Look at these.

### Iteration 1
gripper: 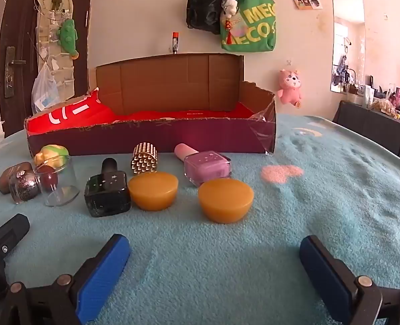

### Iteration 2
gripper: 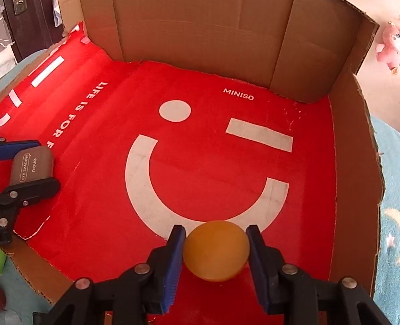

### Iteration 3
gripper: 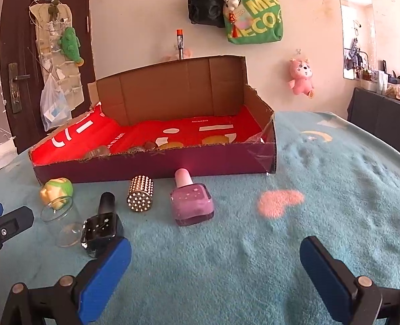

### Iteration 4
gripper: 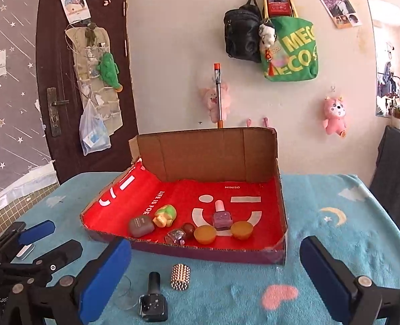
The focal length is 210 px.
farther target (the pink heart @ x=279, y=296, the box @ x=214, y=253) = box
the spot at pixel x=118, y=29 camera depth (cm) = 122.3
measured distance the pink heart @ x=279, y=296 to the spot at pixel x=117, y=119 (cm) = 138.7
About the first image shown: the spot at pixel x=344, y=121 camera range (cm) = 110.5
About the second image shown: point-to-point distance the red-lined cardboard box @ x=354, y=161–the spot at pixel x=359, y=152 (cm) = 0.7
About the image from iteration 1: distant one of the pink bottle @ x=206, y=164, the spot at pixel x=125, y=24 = spot at pixel x=125, y=24
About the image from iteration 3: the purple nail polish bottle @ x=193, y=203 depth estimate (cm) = 16.7
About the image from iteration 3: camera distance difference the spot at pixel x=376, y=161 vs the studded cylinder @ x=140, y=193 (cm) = 3.8
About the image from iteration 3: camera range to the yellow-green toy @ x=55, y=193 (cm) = 19.6
